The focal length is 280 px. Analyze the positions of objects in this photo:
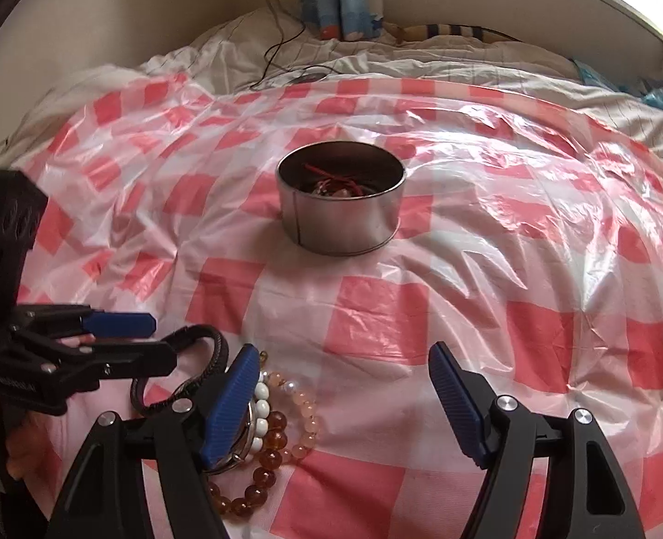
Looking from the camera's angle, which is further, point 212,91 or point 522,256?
point 212,91

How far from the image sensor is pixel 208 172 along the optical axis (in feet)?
0.969

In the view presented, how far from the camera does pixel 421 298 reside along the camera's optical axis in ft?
0.546

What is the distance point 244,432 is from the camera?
124 millimetres

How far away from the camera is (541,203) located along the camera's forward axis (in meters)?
0.201

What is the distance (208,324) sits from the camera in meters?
0.178

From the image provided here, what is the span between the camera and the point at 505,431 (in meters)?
0.058

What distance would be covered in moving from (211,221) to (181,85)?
1.498 feet

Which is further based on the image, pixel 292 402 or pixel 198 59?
pixel 198 59

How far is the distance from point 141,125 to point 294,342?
0.481 metres

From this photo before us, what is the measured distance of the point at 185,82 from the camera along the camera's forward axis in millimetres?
469

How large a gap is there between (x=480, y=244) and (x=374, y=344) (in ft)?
0.349

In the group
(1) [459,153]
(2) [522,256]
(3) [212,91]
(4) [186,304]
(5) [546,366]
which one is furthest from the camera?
(3) [212,91]

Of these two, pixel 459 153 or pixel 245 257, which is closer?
pixel 245 257

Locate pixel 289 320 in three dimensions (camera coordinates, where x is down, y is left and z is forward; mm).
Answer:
(31, 26, 170)

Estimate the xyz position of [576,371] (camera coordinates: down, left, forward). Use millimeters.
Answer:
(64, -154, 120)

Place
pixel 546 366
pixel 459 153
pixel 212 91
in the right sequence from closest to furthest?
pixel 546 366 < pixel 459 153 < pixel 212 91

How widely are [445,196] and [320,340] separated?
16.4 centimetres

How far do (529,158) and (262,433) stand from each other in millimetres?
384

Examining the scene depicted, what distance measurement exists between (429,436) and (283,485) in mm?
78

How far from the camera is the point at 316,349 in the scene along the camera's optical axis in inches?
6.18

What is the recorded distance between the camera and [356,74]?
0.556 metres

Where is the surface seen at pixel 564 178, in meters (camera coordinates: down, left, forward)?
(-0.108, -0.266, 0.233)
